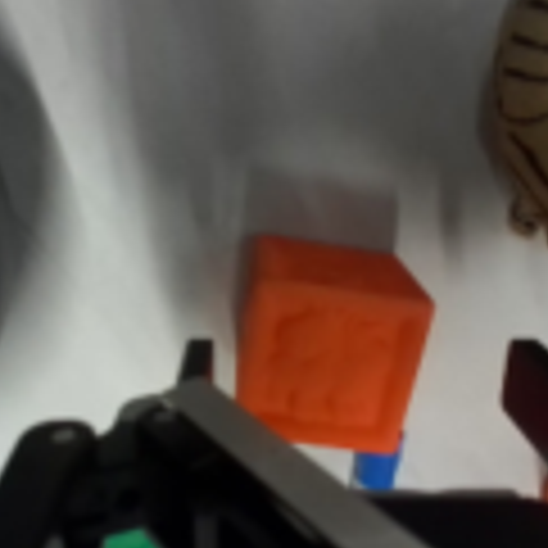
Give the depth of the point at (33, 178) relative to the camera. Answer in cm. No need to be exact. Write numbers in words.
Twenty centimetres.
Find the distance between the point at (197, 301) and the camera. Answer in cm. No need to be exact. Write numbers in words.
Twenty-two centimetres.
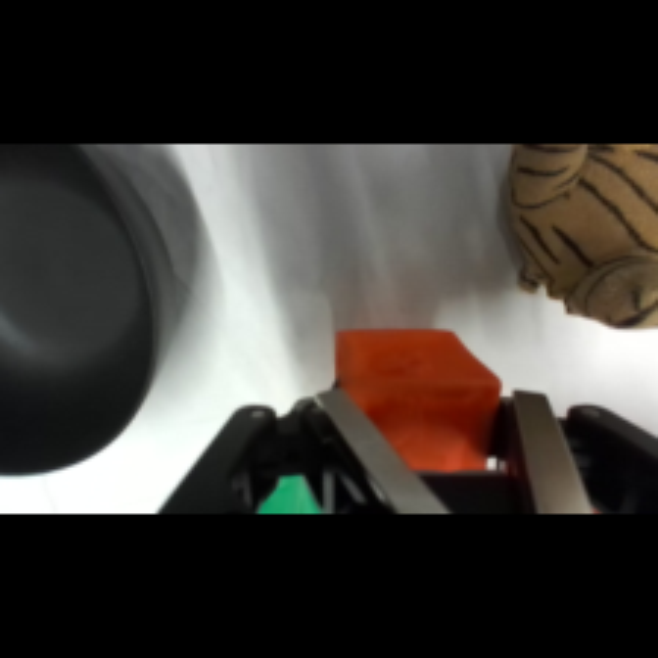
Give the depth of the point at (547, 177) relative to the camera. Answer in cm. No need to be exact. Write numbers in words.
Fourteen centimetres.
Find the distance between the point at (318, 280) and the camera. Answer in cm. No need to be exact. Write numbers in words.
Twenty centimetres.
